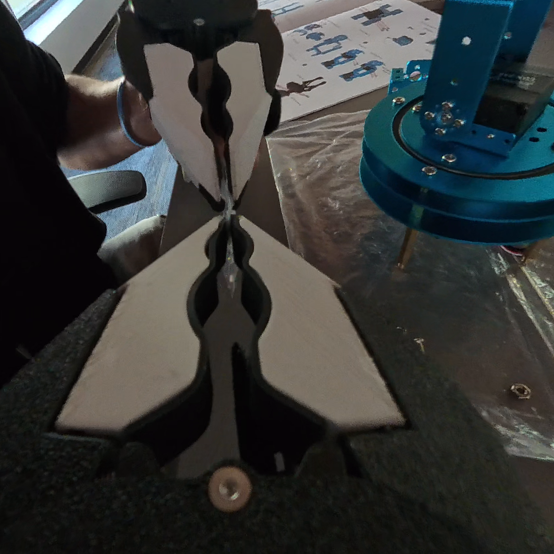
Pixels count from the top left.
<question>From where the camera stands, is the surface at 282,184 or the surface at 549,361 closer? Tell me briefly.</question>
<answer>Looks like the surface at 549,361.</answer>
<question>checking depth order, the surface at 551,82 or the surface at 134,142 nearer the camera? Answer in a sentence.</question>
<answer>It's the surface at 551,82.</answer>
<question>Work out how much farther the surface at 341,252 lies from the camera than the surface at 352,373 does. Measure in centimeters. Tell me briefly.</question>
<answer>Roughly 18.2 cm farther from the camera.</answer>
